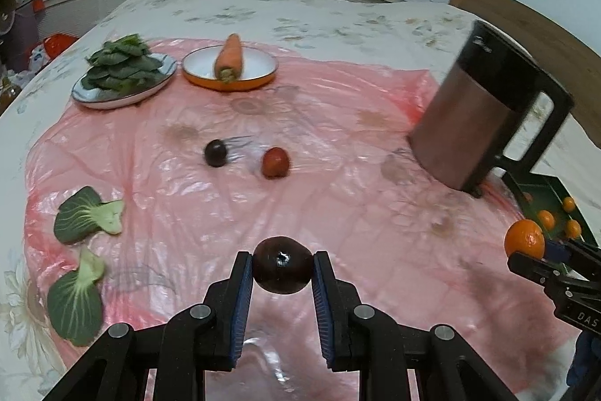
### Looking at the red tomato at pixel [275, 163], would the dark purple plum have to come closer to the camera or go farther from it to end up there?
farther

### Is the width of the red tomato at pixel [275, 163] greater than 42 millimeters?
No.

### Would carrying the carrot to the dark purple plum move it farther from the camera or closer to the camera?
closer

